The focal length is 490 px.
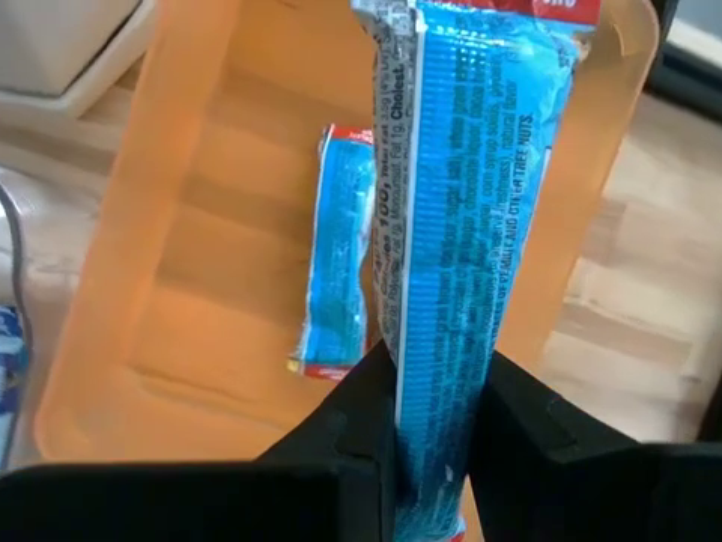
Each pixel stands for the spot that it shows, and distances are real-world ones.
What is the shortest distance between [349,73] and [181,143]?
91mm

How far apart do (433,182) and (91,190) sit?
229 mm

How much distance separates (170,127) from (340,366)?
0.144 m

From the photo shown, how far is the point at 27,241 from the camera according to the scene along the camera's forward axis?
0.243m

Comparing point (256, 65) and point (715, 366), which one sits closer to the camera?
point (256, 65)

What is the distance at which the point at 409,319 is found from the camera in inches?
2.87

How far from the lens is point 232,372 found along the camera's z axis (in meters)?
0.259

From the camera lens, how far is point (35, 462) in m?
0.263

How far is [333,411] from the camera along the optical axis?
2.75 inches

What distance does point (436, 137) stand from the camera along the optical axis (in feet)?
0.208

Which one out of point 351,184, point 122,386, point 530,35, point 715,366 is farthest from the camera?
point 715,366

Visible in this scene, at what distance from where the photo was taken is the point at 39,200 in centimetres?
24.2

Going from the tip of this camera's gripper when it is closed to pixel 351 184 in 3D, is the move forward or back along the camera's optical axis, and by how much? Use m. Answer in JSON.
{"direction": "forward", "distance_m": 0.121}

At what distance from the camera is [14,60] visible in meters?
0.185

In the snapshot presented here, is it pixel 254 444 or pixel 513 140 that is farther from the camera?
pixel 254 444

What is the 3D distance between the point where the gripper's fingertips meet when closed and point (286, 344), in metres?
0.161

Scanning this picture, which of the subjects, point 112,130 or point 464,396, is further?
point 112,130

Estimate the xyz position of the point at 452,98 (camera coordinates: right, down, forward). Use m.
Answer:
(0.012, -0.022, 0.062)

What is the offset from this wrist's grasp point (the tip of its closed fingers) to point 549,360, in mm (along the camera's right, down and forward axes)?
(93, 32, 163)

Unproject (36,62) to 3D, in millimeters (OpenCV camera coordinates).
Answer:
(-124, -80, 189)

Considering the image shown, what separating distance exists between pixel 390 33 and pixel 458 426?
0.060 m

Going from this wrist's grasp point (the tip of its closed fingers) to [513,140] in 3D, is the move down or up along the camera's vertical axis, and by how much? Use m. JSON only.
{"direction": "up", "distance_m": 0.036}

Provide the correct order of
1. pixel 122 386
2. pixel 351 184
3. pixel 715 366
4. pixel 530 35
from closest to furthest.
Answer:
pixel 530 35
pixel 351 184
pixel 122 386
pixel 715 366

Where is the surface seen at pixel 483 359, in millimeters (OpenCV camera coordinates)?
(19, 14, 75)

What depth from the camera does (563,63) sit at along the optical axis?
63mm

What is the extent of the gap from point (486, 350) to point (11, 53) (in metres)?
0.199

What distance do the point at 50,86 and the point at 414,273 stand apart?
217 millimetres
